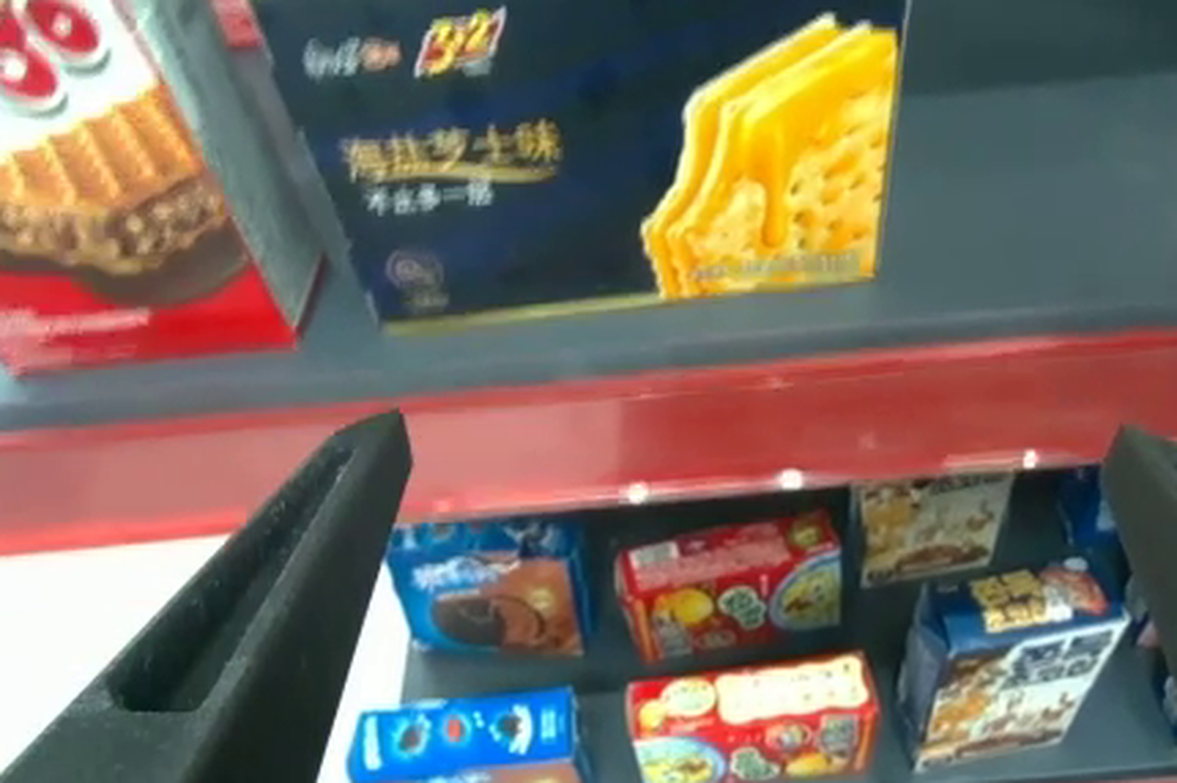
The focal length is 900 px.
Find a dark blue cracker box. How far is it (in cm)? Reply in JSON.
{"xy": [606, 149], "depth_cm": 23.3}
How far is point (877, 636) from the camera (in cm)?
60.2
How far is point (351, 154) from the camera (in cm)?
23.5
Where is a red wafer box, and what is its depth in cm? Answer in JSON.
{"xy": [69, 176], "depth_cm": 22.2}
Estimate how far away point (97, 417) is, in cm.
26.4
